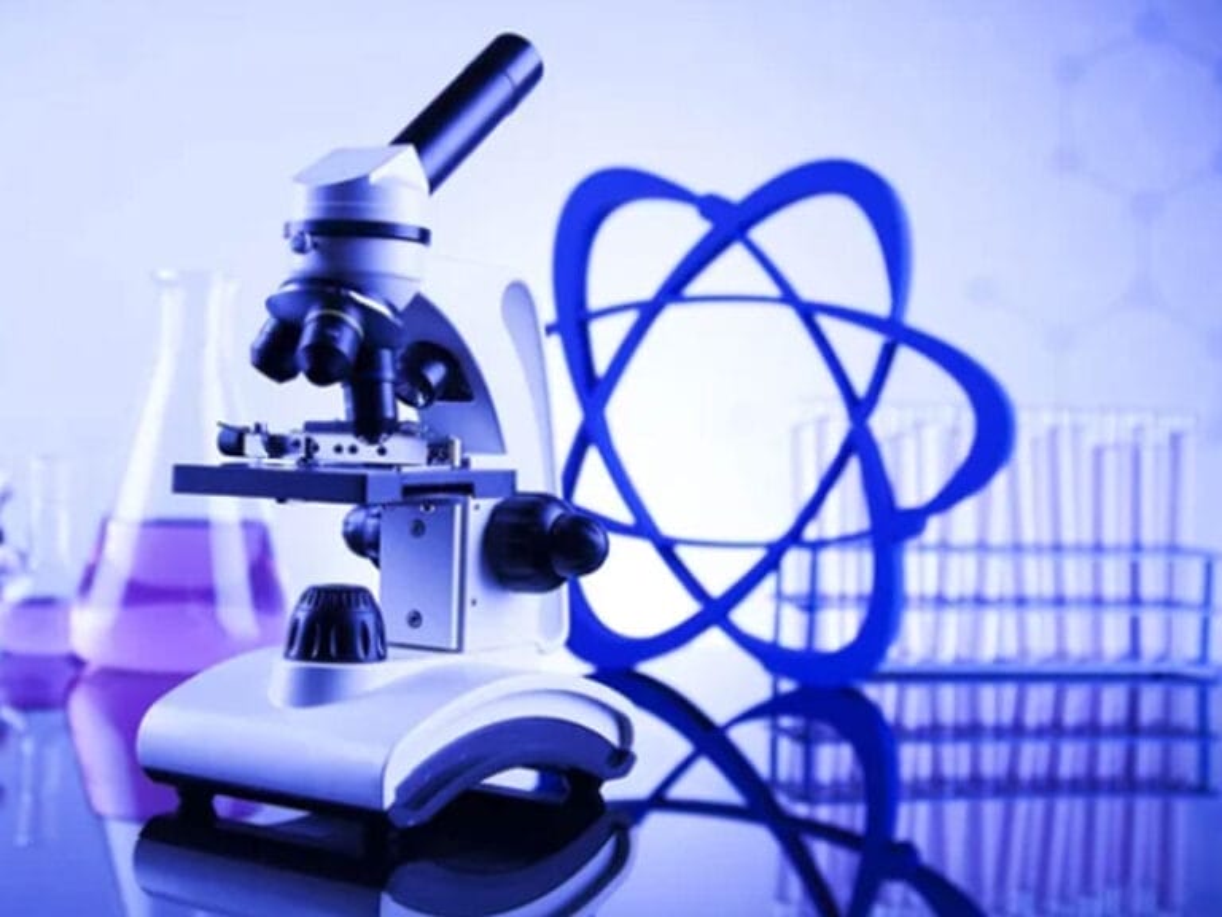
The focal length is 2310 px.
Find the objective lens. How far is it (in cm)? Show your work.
Position in the image: (373, 397)
Opposite edges: (369, 441), (374, 351)
Size in pixels = √((374 − 369)² + (441 − 351)²) = 90 px
Actual size ≈ 3.8 cm
Distance from the camera = focal length × actual size ÷ size in pixels = 2310 × 3.8 ÷ 90 = 97.5 cm
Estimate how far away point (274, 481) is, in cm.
94.0
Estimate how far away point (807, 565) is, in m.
1.371
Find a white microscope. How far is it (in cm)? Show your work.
Position in the image: (411, 513)
Opposite edges: (392, 825), (494, 42)
Size in pixels = √((494 − 392)² + (825 − 42)²) = 790 px
Actual size ≈ 33.8 cm
Distance from the camera = focal length × actual size ÷ size in pixels = 2310 × 33.8 ÷ 790 = 98.8 cm
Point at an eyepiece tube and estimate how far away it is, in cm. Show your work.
Position in the image: (473, 105)
Opposite edges: (420, 163), (530, 45)
Size in pixels = √((530 − 420)² + (163 − 45)²) = 161 px
Actual size ≈ 7.6 cm
Distance from the camera = focal length × actual size ÷ size in pixels = 2310 × 7.6 ÷ 161 = 109.0 cm
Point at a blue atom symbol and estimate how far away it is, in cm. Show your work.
Position in the image: (855, 408)
Opposite edges: (712, 198), (831, 680)
Size in pixels = √((831 − 712)² + (680 − 198)²) = 496 px
Actual size ≈ 29.2 cm
Distance from the camera = focal length × actual size ÷ size in pixels = 2310 × 29.2 ÷ 496 = 136.0 cm
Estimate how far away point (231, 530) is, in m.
1.293
